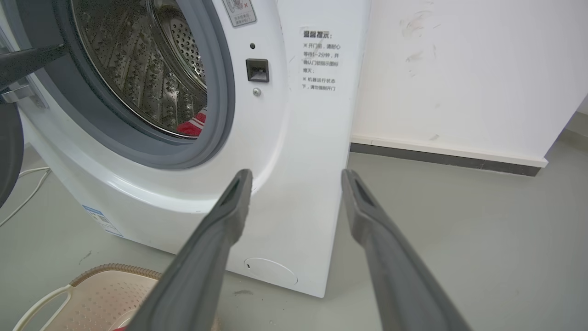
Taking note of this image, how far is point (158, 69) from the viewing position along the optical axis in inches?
24.85

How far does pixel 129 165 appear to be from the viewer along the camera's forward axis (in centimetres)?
40.0

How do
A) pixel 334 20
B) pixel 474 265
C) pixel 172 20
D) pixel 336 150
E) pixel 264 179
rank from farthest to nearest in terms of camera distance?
1. pixel 172 20
2. pixel 474 265
3. pixel 264 179
4. pixel 336 150
5. pixel 334 20

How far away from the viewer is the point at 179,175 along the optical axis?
0.374 metres

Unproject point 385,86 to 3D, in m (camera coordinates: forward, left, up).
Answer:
(0.746, -0.309, 0.258)

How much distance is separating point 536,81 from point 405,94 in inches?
13.82

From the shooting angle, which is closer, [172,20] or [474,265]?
[474,265]

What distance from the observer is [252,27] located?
0.664 feet

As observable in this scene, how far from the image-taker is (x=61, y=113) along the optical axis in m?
0.365

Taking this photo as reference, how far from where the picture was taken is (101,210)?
1.692ft

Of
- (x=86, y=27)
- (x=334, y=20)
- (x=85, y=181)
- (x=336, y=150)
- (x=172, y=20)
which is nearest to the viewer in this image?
(x=334, y=20)

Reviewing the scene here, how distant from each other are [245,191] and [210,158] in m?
0.249

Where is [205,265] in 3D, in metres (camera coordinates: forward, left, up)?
(0.066, 0.026, -0.030)

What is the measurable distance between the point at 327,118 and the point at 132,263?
646mm

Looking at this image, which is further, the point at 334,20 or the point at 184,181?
the point at 184,181

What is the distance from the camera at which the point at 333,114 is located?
8.31 inches

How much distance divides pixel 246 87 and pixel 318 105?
0.085 metres

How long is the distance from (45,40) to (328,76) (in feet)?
1.406

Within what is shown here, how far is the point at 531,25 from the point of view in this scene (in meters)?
0.535

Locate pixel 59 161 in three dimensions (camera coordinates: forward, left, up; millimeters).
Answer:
(426, 464, 3)

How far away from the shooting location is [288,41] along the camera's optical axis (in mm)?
182

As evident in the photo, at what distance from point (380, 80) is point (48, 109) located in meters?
0.828

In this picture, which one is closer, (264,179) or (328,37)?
(328,37)
